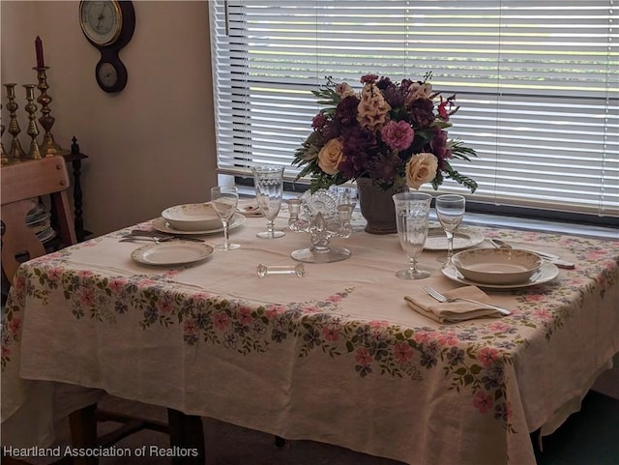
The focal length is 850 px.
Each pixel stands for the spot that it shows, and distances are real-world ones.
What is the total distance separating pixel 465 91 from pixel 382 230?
695mm

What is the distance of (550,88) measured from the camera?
2.49 meters

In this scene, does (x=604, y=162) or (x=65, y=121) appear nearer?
(x=604, y=162)

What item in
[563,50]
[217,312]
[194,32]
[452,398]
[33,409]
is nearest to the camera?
[452,398]

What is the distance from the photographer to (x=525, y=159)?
8.50ft

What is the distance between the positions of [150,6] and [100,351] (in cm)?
172

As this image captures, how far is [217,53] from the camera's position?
3111mm

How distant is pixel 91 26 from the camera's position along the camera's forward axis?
3365mm

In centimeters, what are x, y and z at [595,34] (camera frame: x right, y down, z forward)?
(80, -55, 238)

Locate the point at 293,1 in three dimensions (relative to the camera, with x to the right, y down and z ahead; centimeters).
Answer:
(-5, -79, 292)

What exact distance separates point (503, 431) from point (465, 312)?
0.77 feet

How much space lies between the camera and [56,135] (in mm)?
3686

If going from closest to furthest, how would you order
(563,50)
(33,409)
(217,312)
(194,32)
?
(217,312) < (33,409) < (563,50) < (194,32)

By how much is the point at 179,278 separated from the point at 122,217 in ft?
5.88

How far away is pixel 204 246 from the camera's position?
2.07 m

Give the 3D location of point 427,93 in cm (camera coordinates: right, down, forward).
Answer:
(29, -34, 207)

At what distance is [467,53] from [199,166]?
46.1 inches

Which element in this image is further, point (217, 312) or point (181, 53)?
point (181, 53)

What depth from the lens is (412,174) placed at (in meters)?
2.04

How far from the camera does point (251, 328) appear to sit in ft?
5.56

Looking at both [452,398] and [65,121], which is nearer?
[452,398]

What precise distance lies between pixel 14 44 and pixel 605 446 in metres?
2.83

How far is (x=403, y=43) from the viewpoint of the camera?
271cm
